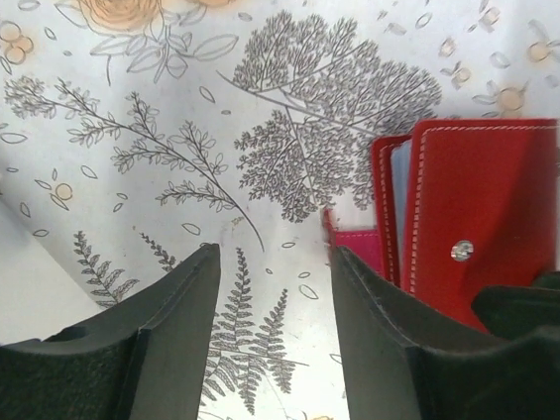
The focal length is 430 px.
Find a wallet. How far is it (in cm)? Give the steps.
Pixel: (463, 237)
Endpoints: (324, 224), (556, 224)
Span in the image = 556 - 324 = 232 px
True span ≈ 9.8 cm
Depth = focal length · true span / span in the image = 430 · 9.8 / 232 = 18.2 cm
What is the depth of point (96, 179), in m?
0.19
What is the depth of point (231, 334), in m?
0.19
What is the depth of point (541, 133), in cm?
16.8
